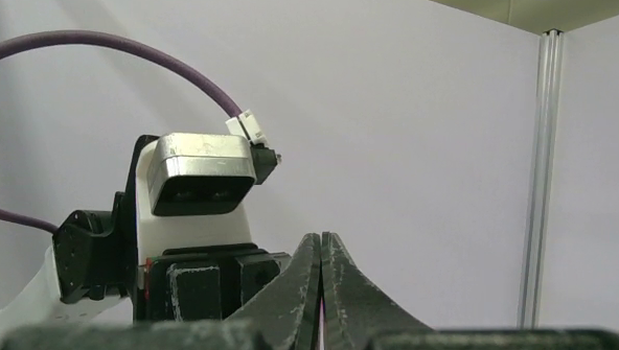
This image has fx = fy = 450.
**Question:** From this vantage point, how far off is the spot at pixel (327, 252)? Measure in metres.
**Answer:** 0.122 metres

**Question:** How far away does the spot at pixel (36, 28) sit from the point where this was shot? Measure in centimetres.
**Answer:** 59.5 centimetres

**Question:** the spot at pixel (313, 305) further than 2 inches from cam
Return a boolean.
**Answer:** true

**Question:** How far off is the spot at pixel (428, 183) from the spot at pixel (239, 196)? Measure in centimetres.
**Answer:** 63.7 centimetres

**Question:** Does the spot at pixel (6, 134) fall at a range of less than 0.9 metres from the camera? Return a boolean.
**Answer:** true

